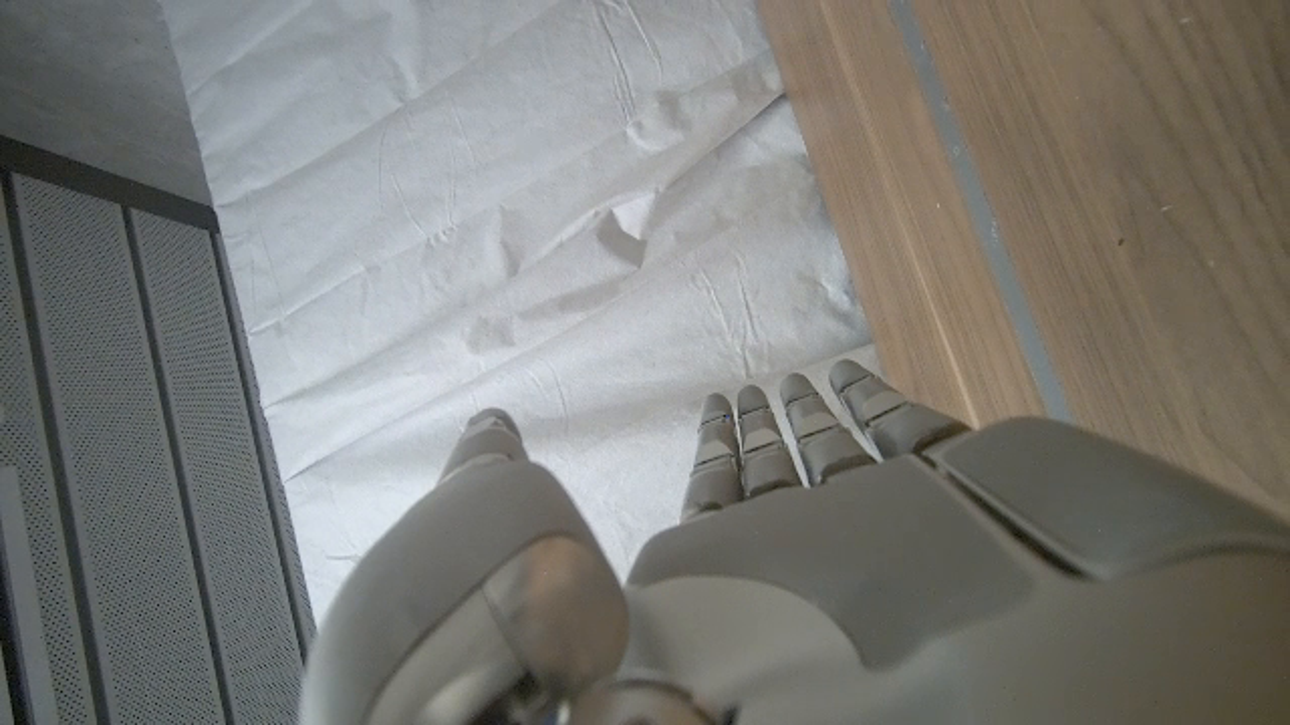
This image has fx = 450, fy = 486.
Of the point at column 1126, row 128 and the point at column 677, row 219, the point at column 1126, row 128 is lower.
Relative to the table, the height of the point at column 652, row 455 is 28.4 centimetres.
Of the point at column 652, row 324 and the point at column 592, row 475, the point at column 652, row 324 is lower.
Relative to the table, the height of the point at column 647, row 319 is 24.4 centimetres.
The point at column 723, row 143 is 8.7 centimetres above the table.
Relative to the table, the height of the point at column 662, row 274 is 20.8 centimetres.
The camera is 15.4 centimetres above the table.
